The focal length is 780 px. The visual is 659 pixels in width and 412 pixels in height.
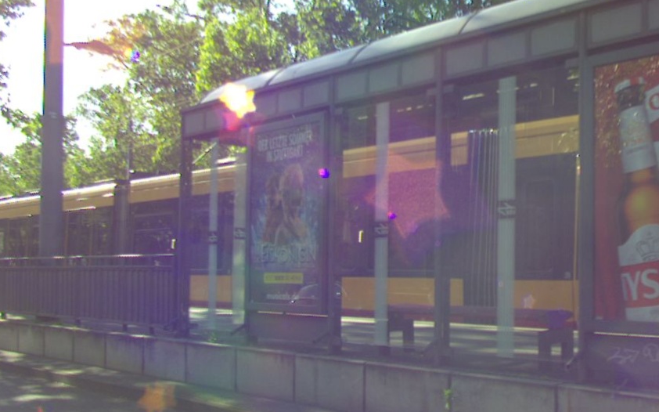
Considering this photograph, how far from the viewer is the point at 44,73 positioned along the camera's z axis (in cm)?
1326

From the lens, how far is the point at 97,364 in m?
9.96

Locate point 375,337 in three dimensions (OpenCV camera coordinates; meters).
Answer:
(0.45, 1.23, 7.51)

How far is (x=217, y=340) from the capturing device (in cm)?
847

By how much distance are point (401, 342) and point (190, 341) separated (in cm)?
286

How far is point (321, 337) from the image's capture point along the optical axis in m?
7.65

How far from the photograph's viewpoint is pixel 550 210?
9.65 metres

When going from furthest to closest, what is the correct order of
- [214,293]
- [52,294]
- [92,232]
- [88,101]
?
[88,101] → [92,232] → [52,294] → [214,293]

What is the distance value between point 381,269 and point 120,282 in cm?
482

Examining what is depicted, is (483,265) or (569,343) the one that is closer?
(569,343)

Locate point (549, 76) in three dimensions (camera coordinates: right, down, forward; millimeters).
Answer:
(2189, -1259, 7607)

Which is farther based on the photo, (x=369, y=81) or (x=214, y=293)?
(x=214, y=293)

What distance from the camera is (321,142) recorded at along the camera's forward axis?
741 cm

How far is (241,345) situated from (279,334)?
15.6 inches

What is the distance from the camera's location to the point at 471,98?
8.47m

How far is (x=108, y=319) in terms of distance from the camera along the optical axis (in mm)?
10749

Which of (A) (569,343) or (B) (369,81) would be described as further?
(B) (369,81)

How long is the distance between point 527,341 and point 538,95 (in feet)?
8.36

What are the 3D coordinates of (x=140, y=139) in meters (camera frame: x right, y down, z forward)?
(-11.81, -4.12, 53.21)

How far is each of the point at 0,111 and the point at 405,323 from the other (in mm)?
14977

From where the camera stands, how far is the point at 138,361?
9758 mm

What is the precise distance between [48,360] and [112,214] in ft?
30.1

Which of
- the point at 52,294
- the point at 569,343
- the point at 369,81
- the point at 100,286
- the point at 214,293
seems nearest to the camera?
the point at 569,343
